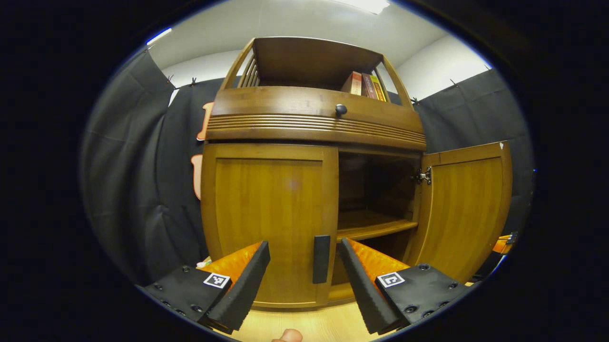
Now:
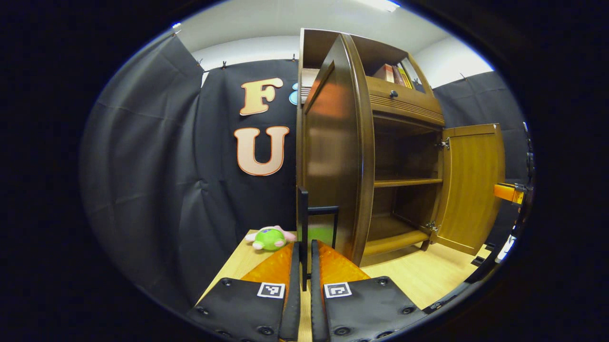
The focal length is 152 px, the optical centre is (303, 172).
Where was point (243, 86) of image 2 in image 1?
[204, 107]
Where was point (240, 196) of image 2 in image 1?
[198, 223]
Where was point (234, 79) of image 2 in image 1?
[199, 98]
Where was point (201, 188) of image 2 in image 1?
[163, 212]
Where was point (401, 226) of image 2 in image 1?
hidden
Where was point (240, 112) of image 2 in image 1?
[197, 136]
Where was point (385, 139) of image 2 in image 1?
[350, 167]
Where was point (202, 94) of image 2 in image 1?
[168, 114]
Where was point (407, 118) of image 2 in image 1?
[361, 147]
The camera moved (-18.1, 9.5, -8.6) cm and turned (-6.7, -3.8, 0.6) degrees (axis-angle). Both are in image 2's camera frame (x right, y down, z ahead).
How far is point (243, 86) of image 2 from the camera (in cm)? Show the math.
In image 1: (204, 107)
Lens distortion: too large to triangulate
Depth by eye ~ 78.6 cm
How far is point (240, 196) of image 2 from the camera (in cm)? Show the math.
In image 1: (198, 223)
Lens distortion: too large to triangulate
Depth by eye ~ 84.3 cm
